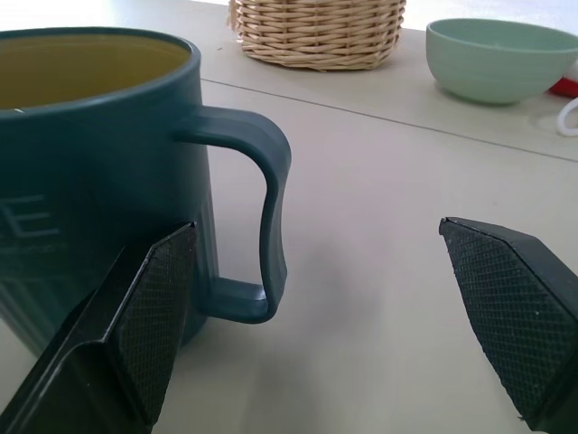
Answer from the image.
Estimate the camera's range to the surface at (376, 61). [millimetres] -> 397mm
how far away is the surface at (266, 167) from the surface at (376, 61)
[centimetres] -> 36.2cm
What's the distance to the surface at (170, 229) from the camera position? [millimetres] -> 91mm
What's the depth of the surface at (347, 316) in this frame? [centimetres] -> 14.0cm
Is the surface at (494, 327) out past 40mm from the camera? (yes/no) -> Yes
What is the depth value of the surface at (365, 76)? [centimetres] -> 38.8cm
